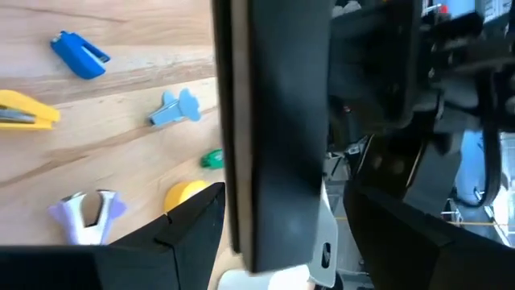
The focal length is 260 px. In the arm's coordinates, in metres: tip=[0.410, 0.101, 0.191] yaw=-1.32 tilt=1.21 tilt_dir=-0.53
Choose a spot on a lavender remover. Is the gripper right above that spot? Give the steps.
Lavender remover: at (90, 234)
Going straight down, the gripper lands at: (284, 191)
Error right in the picture ~ 0.025 m (measured parallel to the ground, though from here the point appears left of the landing spot)
Error up in the picture ~ -0.014 m
Picture right, in the arm's axes = (cos(yaw), sin(yaw)) = (cos(-1.32), sin(-1.32)) = (0.248, -0.969)
Picture up, in the arm's axes = (-sin(yaw), cos(yaw)) = (0.969, 0.248)
Move = error right * picture right + error up * picture up = 0.025 * (0.248, -0.969) + (-0.014) * (0.969, 0.248) = (-0.007, -0.028) m
Goal = tip + move = (0.410, 0.101) + (-0.007, -0.028) = (0.403, 0.073) m
Distance to move = sqrt((-0.007)**2 + (-0.028)**2) = 0.029 m
Lined up (within 0.02 m)? 0.029 >= 0.02, so no
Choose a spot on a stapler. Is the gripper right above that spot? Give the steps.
Stapler: at (273, 121)
Going straight down, the gripper lands at: (284, 191)
Error right in the picture ~ -0.024 m
Error up in the picture ~ 0.020 m
Picture right, in the arm's axes = (cos(yaw), sin(yaw)) = (cos(-1.32), sin(-1.32)) = (0.248, -0.969)
Picture up, in the arm's axes = (-sin(yaw), cos(yaw)) = (0.969, 0.248)
Move = error right * picture right + error up * picture up = -0.024 * (0.248, -0.969) + 0.020 * (0.969, 0.248) = (0.013, 0.028) m
Goal = tip + move = (0.410, 0.101) + (0.013, 0.028) = (0.423, 0.129) m
Distance to move = sqrt(0.013**2 + 0.028**2) = 0.031 m
Lined up (within 0.02 m)? 0.031 >= 0.02, so no
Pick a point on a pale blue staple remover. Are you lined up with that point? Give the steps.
Pale blue staple remover: at (175, 108)
Going straight down, the gripper lands at: (284, 191)
Error right in the picture ~ 0.071 m (measured parallel to the ground, though from here the point appears left of the landing spot)
Error up in the picture ~ 0.114 m
Picture right, in the arm's axes = (cos(yaw), sin(yaw)) = (cos(-1.32), sin(-1.32)) = (0.248, -0.969)
Picture up, in the arm's axes = (-sin(yaw), cos(yaw)) = (0.969, 0.248)
Move = error right * picture right + error up * picture up = 0.071 * (0.248, -0.969) + 0.114 * (0.969, 0.248) = (0.128, -0.041) m
Goal = tip + move = (0.410, 0.101) + (0.128, -0.041) = (0.538, 0.060) m
Distance to move = sqrt(0.128**2 + (-0.041)**2) = 0.134 m
Lined up (within 0.02 m)? 0.134 >= 0.02, so no
